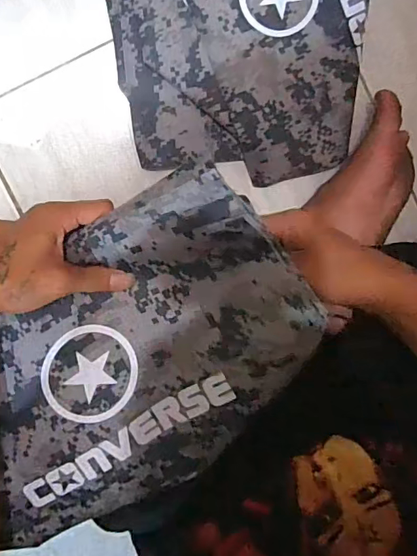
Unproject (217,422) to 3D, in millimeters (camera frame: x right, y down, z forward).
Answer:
(5, 115, 411)

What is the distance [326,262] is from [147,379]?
0.578 feet

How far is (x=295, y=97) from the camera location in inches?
18.34

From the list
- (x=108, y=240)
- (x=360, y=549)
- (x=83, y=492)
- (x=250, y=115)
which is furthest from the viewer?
(x=250, y=115)

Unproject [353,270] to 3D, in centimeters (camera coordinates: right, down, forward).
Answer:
(11.1, -0.9, 38.0)

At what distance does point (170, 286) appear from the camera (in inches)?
15.34

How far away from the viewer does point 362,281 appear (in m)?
0.379

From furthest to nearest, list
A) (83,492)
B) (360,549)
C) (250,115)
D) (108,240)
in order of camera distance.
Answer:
(250,115) → (83,492) → (108,240) → (360,549)

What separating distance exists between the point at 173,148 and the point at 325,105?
0.162m

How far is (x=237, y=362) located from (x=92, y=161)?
25.9 centimetres

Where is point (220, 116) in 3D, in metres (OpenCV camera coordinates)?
(0.013, -0.167, 0.465)

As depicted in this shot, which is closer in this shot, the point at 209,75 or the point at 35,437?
the point at 35,437

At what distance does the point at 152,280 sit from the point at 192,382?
0.299ft

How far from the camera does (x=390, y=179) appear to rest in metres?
0.487

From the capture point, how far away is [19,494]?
0.412m

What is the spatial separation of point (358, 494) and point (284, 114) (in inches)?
13.00

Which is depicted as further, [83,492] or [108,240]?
[83,492]

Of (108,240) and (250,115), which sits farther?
(250,115)

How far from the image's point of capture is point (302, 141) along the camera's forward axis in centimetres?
48.2

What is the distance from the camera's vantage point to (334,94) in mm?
475

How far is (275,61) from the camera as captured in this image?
17.88 inches

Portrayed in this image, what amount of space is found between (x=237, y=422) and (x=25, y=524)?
0.660ft

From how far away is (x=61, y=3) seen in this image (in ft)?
1.469
